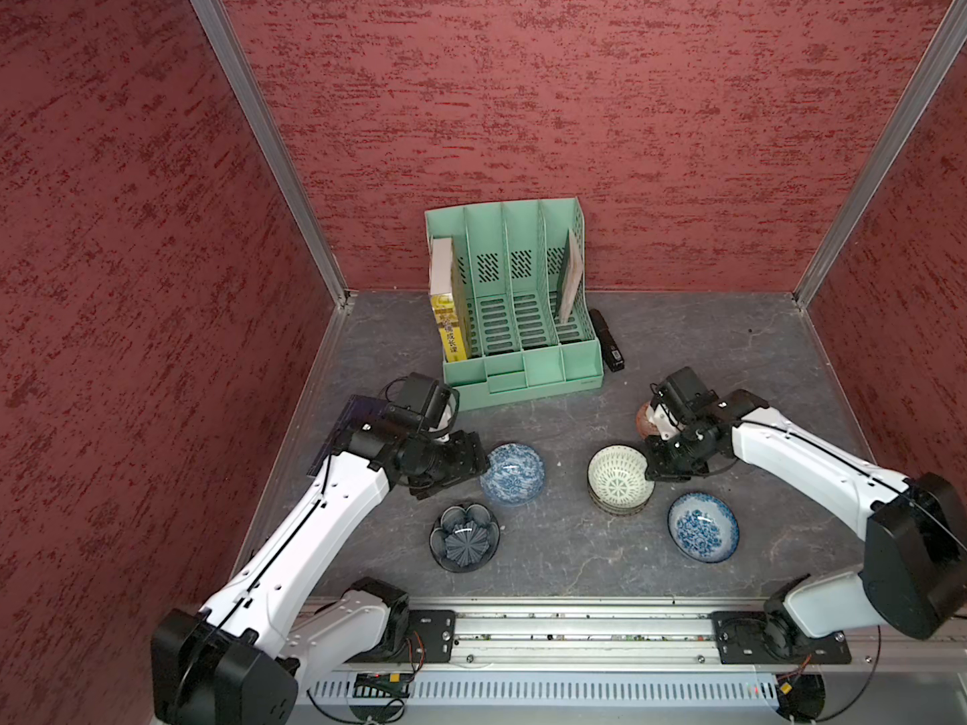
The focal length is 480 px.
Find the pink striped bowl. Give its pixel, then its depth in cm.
(635, 510), 82.0 cm
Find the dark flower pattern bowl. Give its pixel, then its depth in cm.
(463, 540), 83.8 cm
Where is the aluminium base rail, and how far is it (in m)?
(494, 637), 0.773 m
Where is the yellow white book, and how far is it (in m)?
(441, 250), 0.933 m
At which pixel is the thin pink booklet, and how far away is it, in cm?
(575, 261), 104.0 cm
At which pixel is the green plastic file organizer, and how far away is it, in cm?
(520, 286), 122.4 cm
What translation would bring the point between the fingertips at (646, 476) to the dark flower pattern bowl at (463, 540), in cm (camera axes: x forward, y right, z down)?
-1.1, -31.9, 10.7
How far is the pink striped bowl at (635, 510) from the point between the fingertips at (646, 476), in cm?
6.2
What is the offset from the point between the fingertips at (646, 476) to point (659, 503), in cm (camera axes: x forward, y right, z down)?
4.4, 3.2, 6.2
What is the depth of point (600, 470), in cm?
87.2
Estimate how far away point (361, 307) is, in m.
1.207
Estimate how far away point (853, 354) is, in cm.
107.9
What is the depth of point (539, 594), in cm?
80.1
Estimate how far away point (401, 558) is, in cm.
83.2
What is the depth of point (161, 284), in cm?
69.6
